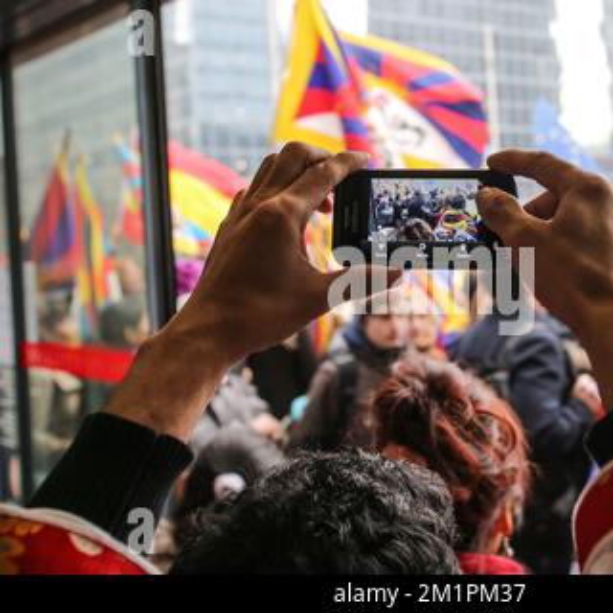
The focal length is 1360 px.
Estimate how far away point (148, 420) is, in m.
0.675
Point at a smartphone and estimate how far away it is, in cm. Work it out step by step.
Location: (416, 213)
Endpoints: (336, 217), (516, 196)
Size in the image = √((516 − 336)² + (217 − 196)²) = 181 px
Real size ≈ 12.2 cm
Depth = focal length × real size ÷ size in the image = 1360 × 12.2 ÷ 181 = 91.7 cm
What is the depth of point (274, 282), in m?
0.735
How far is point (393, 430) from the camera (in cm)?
115.4
